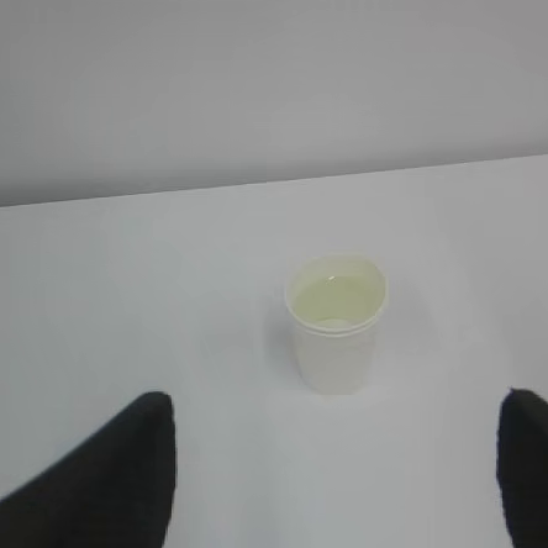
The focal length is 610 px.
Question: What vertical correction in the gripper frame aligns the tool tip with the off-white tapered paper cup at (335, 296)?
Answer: Down 3.8 inches

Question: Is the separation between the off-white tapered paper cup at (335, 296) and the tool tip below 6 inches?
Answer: No

